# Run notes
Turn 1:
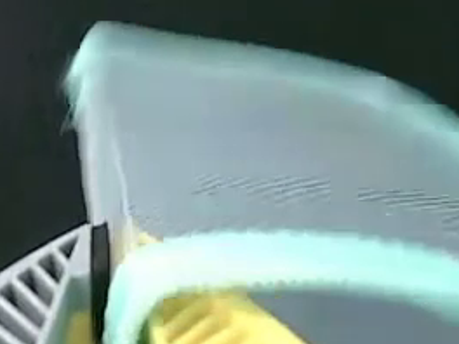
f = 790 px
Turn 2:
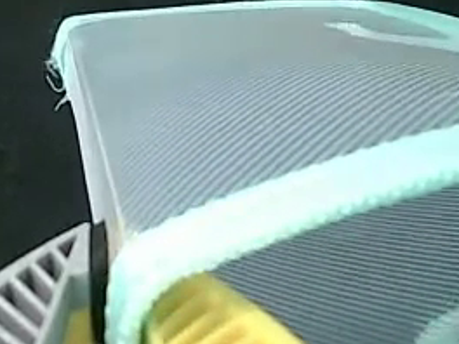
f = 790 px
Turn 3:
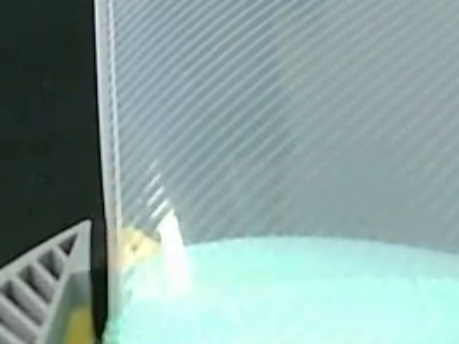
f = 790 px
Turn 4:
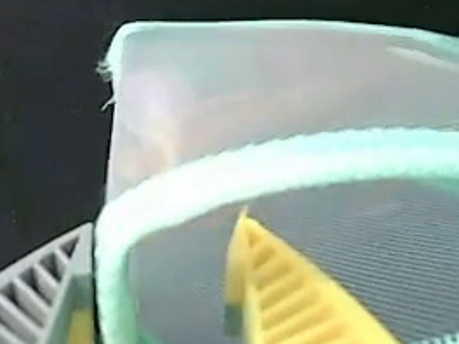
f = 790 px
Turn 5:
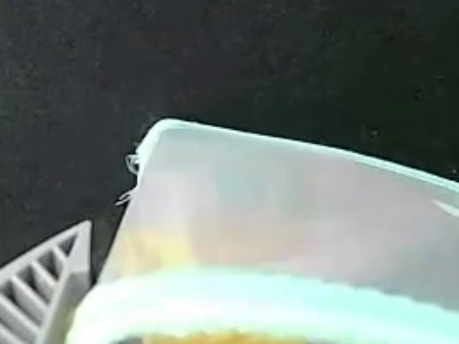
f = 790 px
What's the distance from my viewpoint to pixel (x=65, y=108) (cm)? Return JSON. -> {"answer_cm": 24.8}
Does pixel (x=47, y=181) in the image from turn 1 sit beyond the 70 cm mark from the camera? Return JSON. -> {"answer": false}
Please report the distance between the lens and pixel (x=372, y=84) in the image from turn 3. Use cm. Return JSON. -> {"answer_cm": 18.1}
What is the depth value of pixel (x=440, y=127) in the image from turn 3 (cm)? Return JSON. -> {"answer_cm": 17.8}
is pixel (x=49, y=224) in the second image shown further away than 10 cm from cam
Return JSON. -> {"answer": true}
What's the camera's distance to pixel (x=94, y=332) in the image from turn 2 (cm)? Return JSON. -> {"answer_cm": 11.8}
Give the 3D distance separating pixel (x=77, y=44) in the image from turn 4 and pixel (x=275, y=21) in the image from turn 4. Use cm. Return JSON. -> {"answer_cm": 8.0}
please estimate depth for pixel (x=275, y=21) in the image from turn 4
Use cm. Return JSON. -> {"answer_cm": 31.5}
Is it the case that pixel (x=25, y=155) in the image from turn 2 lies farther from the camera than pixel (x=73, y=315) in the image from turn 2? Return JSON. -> {"answer": true}
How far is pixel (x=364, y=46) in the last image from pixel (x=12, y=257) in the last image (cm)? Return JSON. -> {"answer_cm": 13.0}
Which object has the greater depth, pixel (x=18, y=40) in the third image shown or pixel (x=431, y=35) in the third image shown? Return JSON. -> {"answer": "pixel (x=18, y=40) in the third image shown"}
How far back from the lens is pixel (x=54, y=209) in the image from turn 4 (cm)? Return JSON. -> {"answer_cm": 30.7}
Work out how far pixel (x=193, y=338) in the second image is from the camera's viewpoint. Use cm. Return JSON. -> {"answer_cm": 10.5}
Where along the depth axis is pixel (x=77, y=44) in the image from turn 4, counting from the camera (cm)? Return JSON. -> {"answer_cm": 31.5}
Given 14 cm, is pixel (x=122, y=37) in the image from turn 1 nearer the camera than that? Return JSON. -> {"answer": false}
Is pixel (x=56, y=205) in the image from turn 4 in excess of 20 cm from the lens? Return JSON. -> {"answer": true}
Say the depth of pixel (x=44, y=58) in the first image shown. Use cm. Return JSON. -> {"answer_cm": 32.2}
